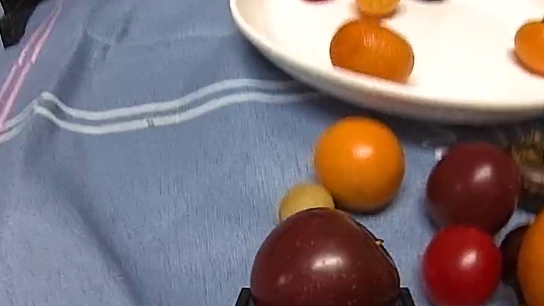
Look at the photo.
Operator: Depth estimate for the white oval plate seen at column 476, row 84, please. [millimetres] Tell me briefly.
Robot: Somewhere near 241mm.
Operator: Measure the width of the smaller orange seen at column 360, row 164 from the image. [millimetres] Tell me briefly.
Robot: The smaller orange seen at column 360, row 164: about 36mm.
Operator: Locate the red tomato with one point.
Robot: column 461, row 266
